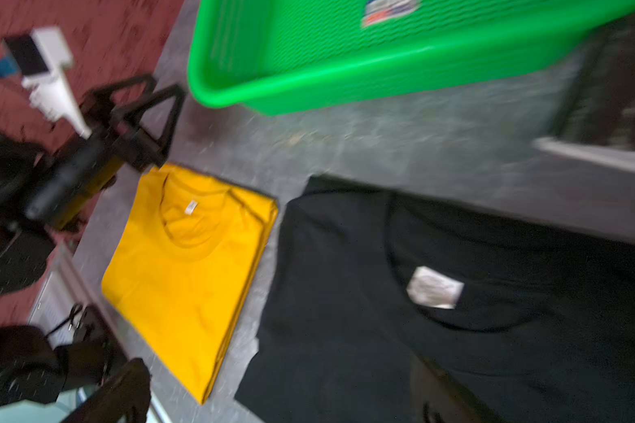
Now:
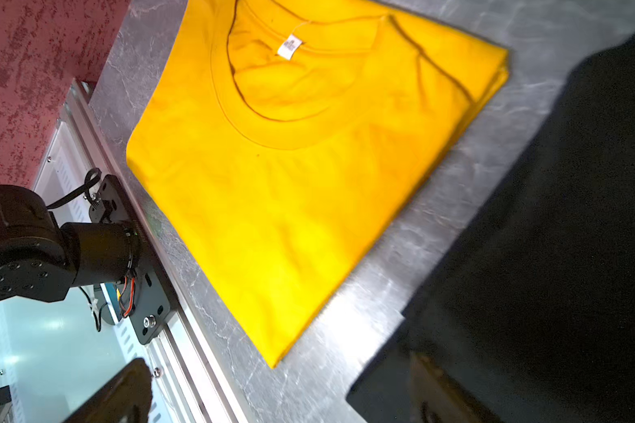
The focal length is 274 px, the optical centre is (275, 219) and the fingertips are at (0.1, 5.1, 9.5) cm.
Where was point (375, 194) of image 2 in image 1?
[235, 276]
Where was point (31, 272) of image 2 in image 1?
[36, 380]
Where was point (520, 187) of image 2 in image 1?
[291, 253]
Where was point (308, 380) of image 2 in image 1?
[225, 406]
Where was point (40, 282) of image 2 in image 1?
[41, 387]
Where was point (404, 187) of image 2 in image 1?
[248, 269]
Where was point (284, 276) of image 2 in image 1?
[200, 337]
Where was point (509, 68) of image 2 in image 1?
[277, 206]
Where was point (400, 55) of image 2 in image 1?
[234, 207]
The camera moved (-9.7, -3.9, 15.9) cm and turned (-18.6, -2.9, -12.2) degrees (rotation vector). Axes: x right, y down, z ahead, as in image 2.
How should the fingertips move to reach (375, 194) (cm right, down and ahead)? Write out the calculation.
In image 1: (235, 276)
Lens distortion: small
Without the rotation = (235, 276) rotated by (18.6, 2.9, 12.2) degrees = (248, 179)
Shift in x = 248 - 375 = -127 px
Pixels from centre = 248 - 275 = -27 px
Depth = (focal length * move right - pixels from centre * move ahead) / shift = (274 * (-9.7) - (-27) * 15.9) / (-127) = (-2657.8 - (-429.3)) / (-127) = -2228.5 / (-127) = 17.5 cm
Right of the camera = (x - centre x) * depth / focal length = (375 - 275) * 17.5 / 274 = 6.4 cm
Down from the camera = (y - centre y) * depth / focal length = (194 - 219) * 17.5 / 274 = -1.6 cm
From the fingertips = (right, down, depth) - fingertips = (6.4, -1.6, 17.5) - (0.1, 5.1, 9.5) = (6.3, -6.7, 8.0) cm
Between the fingers? no
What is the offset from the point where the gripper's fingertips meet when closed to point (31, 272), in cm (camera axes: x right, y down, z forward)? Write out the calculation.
In image 1: (36, 380)
Lens distortion: small, but non-square pixels can throw off triangulation
Depth by eye ≈ 22.6 cm
Right of the camera ≈ -20.1 cm
Down from the camera ≈ 4.1 cm
From the fingertips = (right, down, depth) - fingertips = (-20.1, 4.1, 22.6) - (0.1, 5.1, 9.5) = (-20.2, -1.0, 13.1) cm
Between the fingers? no
